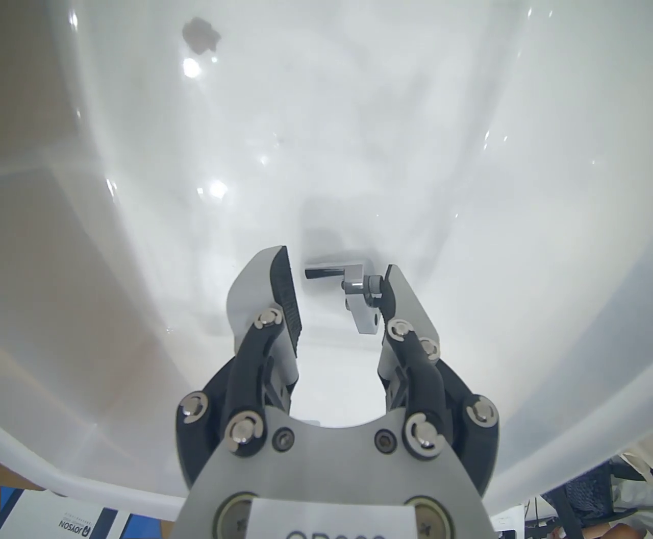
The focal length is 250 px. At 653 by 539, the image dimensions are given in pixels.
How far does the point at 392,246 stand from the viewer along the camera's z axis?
0.14 metres

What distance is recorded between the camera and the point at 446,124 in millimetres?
100

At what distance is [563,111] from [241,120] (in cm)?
14.2

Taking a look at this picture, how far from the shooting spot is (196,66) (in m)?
0.09

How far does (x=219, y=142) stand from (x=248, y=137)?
0.01 m

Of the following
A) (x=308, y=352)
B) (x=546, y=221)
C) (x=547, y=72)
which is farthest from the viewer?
(x=308, y=352)

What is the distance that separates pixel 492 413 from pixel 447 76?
11.9cm

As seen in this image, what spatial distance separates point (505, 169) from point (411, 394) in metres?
0.12

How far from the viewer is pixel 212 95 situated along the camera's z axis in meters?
0.09

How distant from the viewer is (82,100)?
3.77 inches

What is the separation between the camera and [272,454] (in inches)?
2.22

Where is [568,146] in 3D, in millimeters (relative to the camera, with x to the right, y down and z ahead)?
(119, -61, 108)

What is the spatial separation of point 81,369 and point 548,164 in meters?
0.27

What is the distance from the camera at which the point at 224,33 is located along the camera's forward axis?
82 mm

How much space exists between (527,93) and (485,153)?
28mm

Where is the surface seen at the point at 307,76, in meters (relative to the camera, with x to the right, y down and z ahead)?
(-0.006, -0.074, 0.089)

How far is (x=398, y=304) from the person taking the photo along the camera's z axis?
10.6 cm

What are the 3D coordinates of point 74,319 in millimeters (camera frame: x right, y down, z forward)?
(-136, 26, 126)

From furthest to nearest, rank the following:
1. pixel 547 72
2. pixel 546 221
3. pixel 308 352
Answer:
1. pixel 308 352
2. pixel 546 221
3. pixel 547 72

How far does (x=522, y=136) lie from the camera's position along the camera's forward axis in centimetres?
10.5

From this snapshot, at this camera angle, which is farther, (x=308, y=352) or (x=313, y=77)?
(x=308, y=352)

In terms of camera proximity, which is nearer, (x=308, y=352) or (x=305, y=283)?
(x=305, y=283)

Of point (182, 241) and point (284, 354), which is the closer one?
point (284, 354)
